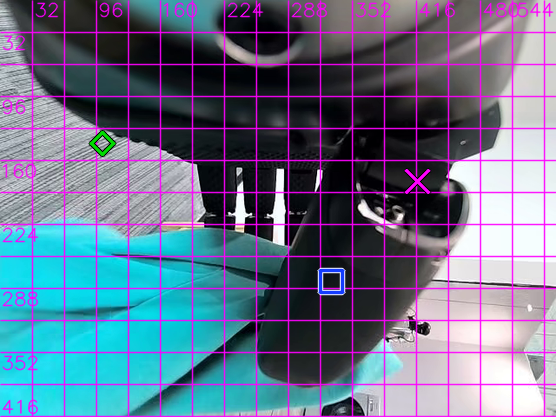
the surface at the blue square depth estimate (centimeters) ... 6.6
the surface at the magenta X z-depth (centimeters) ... 6.6
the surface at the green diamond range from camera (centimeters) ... 82.2
